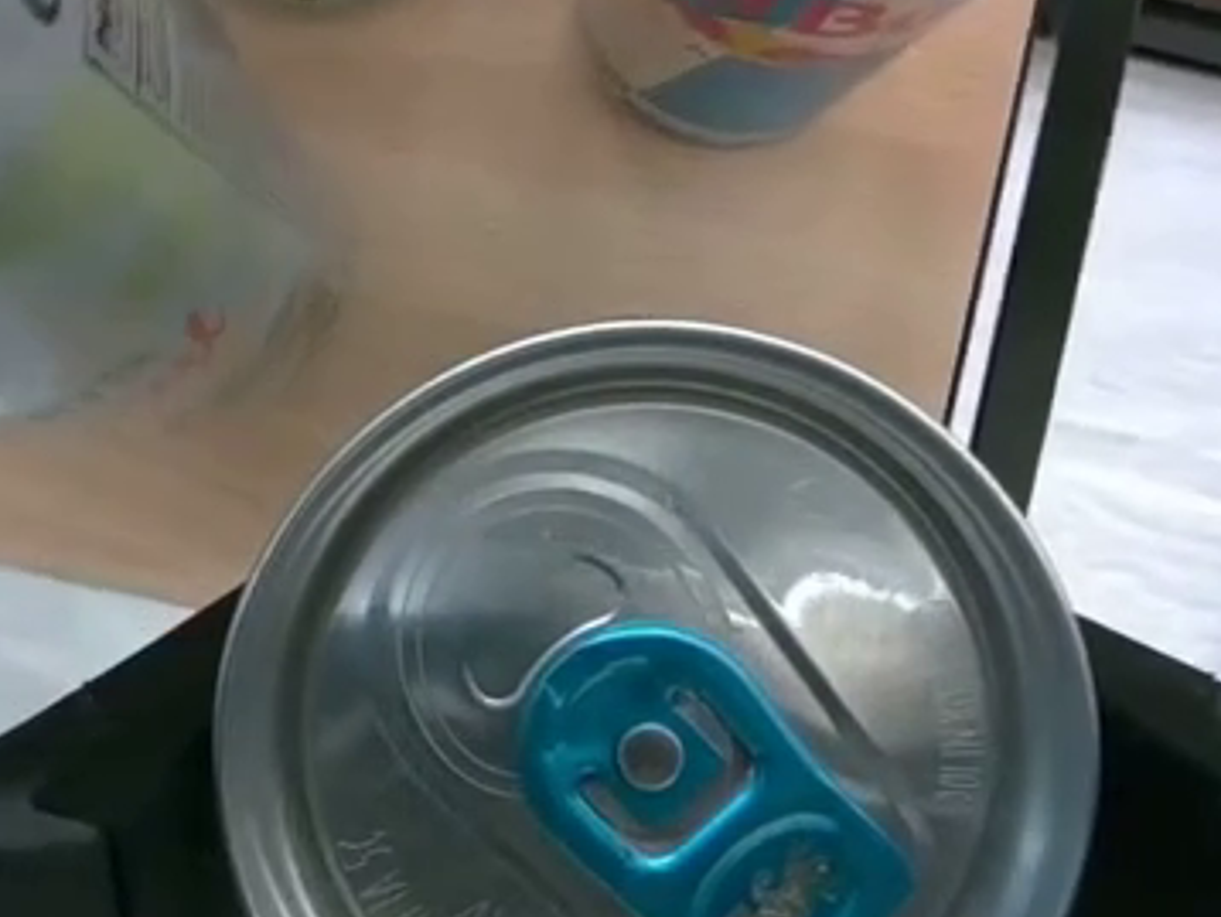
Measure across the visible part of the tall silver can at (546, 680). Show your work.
True span ~ 5.7 cm
Endpoints: (223, 680), (1086, 680)
Span in the image = 1086 - 223 = 863 px
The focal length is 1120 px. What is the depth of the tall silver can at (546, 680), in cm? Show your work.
Distance from the camera = focal length * true span / span in the image = 1120 * 5.7 / 863 = 7.4 cm
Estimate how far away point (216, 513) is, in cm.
20.1
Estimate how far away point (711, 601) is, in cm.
7.2
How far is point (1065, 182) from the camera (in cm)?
17.3
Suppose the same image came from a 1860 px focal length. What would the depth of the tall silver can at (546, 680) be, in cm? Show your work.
Distance from the camera = focal length * true span / span in the image = 1860 * 5.7 / 863 = 12.3 cm
